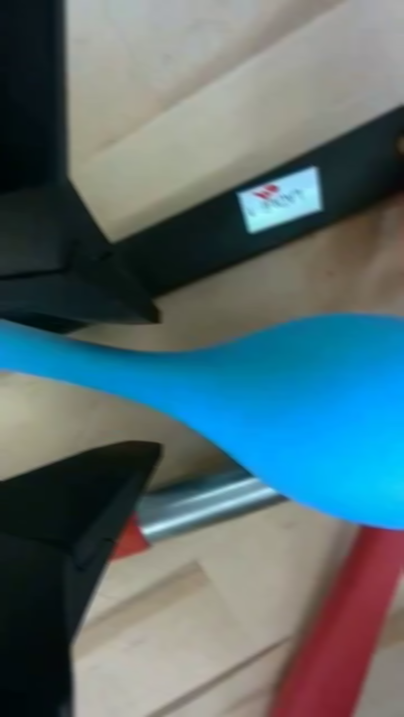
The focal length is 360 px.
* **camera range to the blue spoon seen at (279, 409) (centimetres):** 7.5
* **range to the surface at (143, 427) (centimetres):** 12.2
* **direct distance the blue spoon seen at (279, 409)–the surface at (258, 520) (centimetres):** 6.8
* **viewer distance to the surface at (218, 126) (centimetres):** 11.3
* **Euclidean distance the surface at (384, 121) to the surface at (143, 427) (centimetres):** 11.9
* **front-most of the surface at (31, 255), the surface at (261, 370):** surface at (31, 255)
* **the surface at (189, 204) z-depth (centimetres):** 11.5
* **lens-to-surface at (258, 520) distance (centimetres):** 12.5
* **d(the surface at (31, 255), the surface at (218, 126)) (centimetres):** 9.0
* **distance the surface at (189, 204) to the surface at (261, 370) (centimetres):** 6.5
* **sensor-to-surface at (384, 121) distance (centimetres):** 10.7
